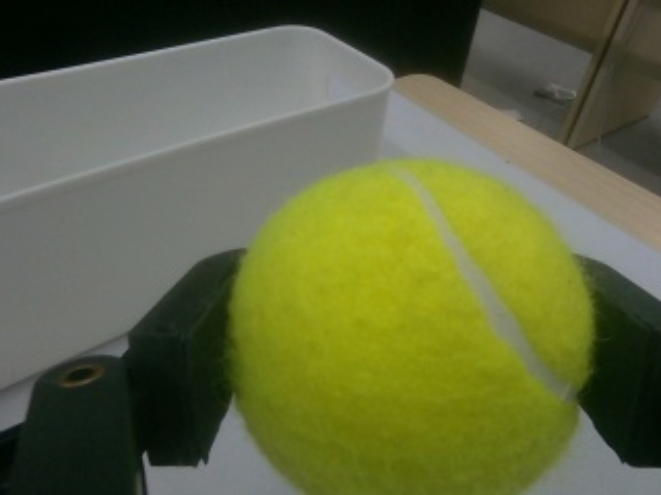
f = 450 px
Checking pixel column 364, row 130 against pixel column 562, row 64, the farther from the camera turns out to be pixel column 562, row 64.
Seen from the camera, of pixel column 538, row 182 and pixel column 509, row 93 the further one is pixel column 509, row 93.
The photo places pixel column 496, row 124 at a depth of 43.3 centimetres.
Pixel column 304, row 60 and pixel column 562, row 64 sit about 227.3 centimetres from each other.
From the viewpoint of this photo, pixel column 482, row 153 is 35.3 centimetres away.
